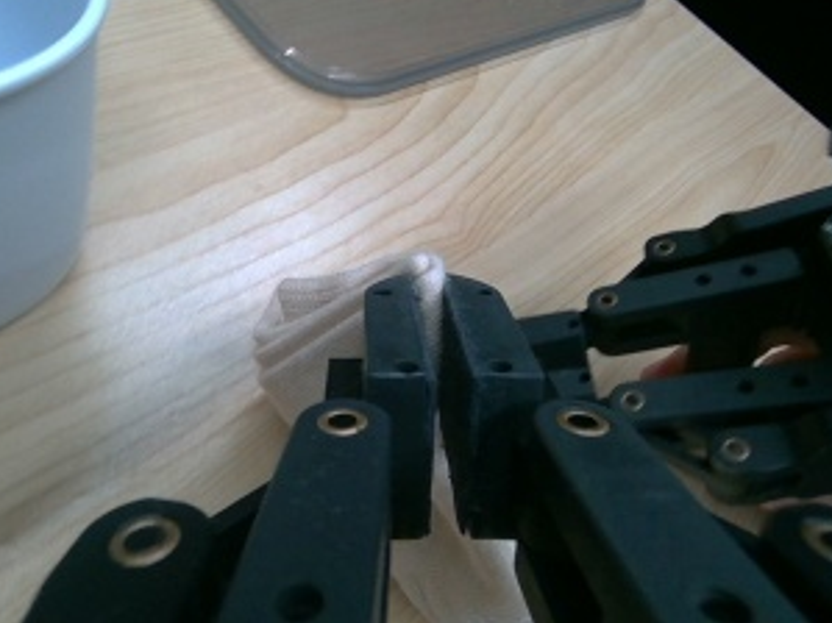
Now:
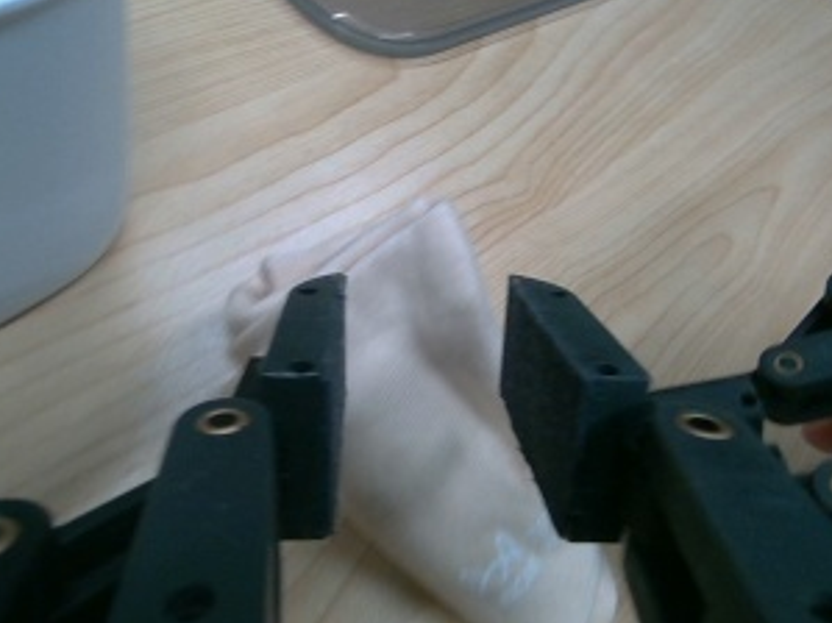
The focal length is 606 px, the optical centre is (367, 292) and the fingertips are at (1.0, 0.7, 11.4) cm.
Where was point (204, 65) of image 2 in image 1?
[161, 97]
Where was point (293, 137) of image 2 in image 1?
[245, 173]
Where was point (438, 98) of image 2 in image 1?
[383, 139]
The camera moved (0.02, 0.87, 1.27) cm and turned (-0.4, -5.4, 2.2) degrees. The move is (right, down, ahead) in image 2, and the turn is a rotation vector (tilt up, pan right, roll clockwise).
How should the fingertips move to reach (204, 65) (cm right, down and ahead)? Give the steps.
Match in image 1: (161, 97)
Lens distortion: small
With the camera's turn undone = (161, 97) rotated by (0.4, 5.4, -2.2) degrees = (215, 105)
Shift in y = 105 - 65 = 40 px
Pixels from centre = 105 - 292 = -187 px
Depth = (focal length * move down - pixels from centre * move ahead) / shift = (606 * 0.87 - (-187) * 1.27) / 40 = (527.22 - (-237.49)) / 40 = 764.71 / 40 = 19.1 cm
Right of the camera = (x - centre x) * depth / focal length = (204 - 367) * 19.1 / 606 = -5.1 cm
Down from the camera = (y - centre y) * depth / focal length = (65 - 292) * 19.1 / 606 = -7.2 cm
From the fingertips = (right, down, depth) - fingertips = (-5.1, -7.2, 19.1) - (1.0, 0.7, 11.4) = (-6.1, -7.9, 7.7) cm
Between the fingers? no
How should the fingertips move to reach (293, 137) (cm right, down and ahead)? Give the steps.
Match in image 1: (245, 173)
Lens distortion: small
With the camera's turn undone = (245, 173) rotated by (0.4, 5.4, -2.2) degrees = (299, 174)
Shift in y = 174 - 137 = 37 px
Pixels from centre = 174 - 292 = -118 px
Depth = (focal length * move down - pixels from centre * move ahead) / shift = (606 * 0.87 - (-118) * 1.27) / 37 = (527.22 - (-149.86)) / 37 = 677.08 / 37 = 18.3 cm
Right of the camera = (x - centre x) * depth / focal length = (293 - 367) * 18.3 / 606 = -2.2 cm
Down from the camera = (y - centre y) * depth / focal length = (137 - 292) * 18.3 / 606 = -4.7 cm
From the fingertips = (right, down, depth) - fingertips = (-2.2, -4.7, 18.3) - (1.0, 0.7, 11.4) = (-3.2, -5.4, 6.9) cm
Between the fingers? no
